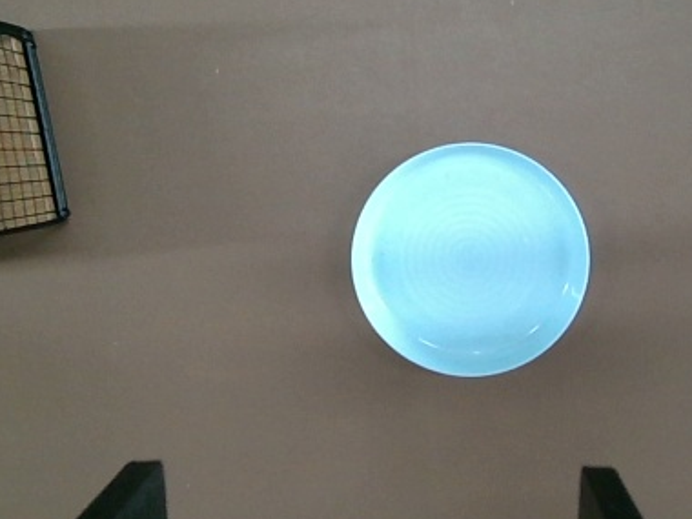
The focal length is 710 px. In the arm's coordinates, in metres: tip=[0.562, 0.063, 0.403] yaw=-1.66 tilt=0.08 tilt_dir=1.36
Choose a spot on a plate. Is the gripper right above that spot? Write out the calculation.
Plate: at (468, 259)
Spot straight below the gripper: (446, 247)
Error right in the picture ≈ 0.017 m
Error up in the picture ≈ -0.010 m
Picture right, in the arm's axes = (cos(yaw), sin(yaw)) = (cos(-1.66), sin(-1.66)) = (-0.089, -0.996)
Picture up, in the arm's axes = (-sin(yaw), cos(yaw)) = (0.996, -0.089)
Move = error right × picture right + error up × picture up = 0.017 × (-0.089, -0.996) + (-0.010) × (0.996, -0.089) = (-0.011, -0.016) m
Target = tip + move = (0.562, 0.063) + (-0.011, -0.016) = (0.551, 0.047) m
Length of the move = √((-0.011)² + (-0.016)²) = 0.019 m
Lined up (within 0.02 m)? 0.019 < 0.02, so yes
